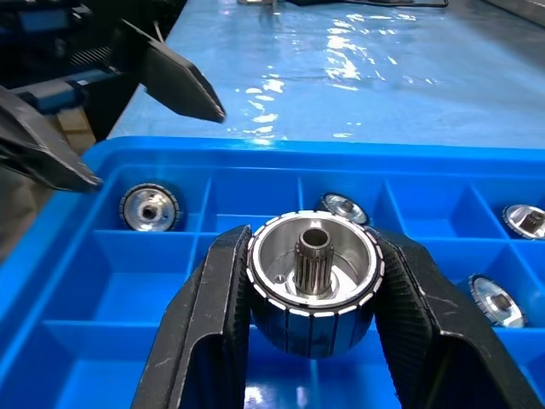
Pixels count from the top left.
[INFO] estimated width of the metal roller at pixel (313, 285): 30 mm
[INFO] depth reading for the metal roller at pixel (313, 285): 79 mm
